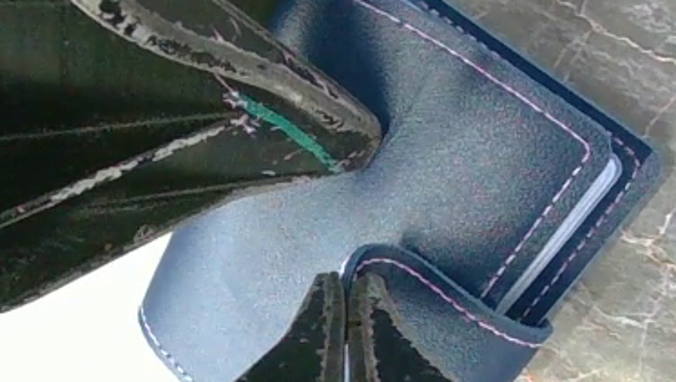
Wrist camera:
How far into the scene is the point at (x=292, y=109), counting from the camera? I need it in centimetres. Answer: 12.8
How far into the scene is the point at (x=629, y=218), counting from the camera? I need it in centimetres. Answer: 14.7
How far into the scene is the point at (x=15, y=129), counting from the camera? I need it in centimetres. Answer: 11.0
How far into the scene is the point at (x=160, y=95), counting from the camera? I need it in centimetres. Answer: 11.6
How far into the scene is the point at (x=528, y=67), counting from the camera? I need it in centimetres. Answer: 15.0
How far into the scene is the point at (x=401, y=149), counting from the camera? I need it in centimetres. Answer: 15.1
